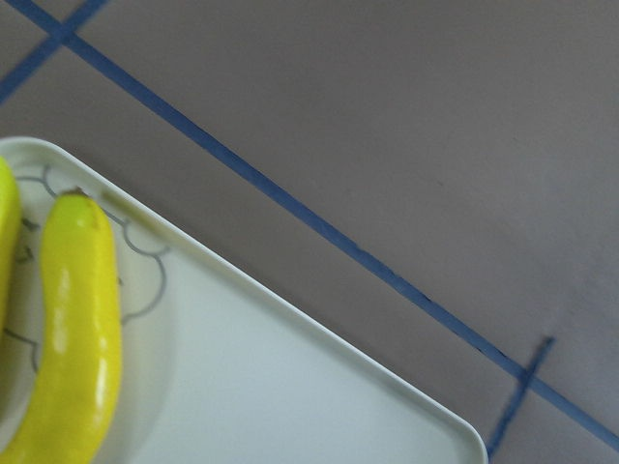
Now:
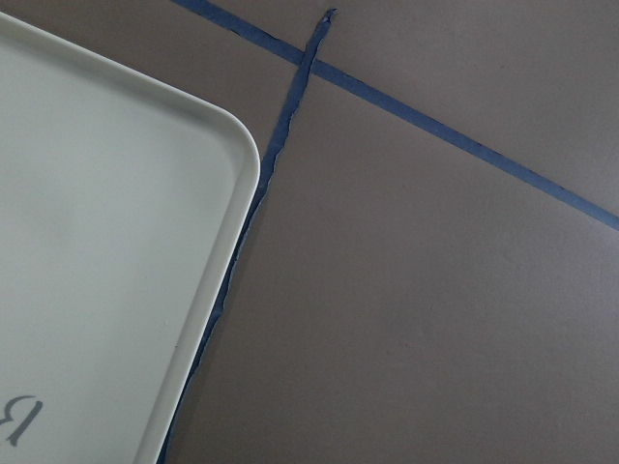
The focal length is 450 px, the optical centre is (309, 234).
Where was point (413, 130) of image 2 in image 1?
[598, 445]
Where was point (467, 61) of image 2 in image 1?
out of view
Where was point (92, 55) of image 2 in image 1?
[383, 365]
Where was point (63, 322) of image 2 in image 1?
out of view
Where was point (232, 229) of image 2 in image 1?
out of view
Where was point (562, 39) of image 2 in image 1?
out of view
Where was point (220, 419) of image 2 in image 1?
out of view
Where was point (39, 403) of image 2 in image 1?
out of view
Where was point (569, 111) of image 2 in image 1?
out of view
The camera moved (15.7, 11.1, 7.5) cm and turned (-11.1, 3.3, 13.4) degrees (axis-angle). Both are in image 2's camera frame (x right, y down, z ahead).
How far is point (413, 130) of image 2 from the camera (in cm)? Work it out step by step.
Same point in image 1: (598, 445)
Lens distortion: small
With the camera's turn undone = (598, 445) rotated by (11.1, -3.3, -13.4) degrees = (576, 280)
Disparity in x = 576 - 413 = 163 px
Pixels from centre = 576 - 309 = 267 px
Depth = (focal length · move right - pixels from centre · move ahead) / disparity = (450 · 15.7 - 267 · 7.5) / 163 = (7065 - 2002.5) / 163 = 5062.5 / 163 = 31.1 cm
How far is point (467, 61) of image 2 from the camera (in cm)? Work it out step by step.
Same point in image 1: out of view, so can't triangulate
Depth by eye ≈ 31.8 cm
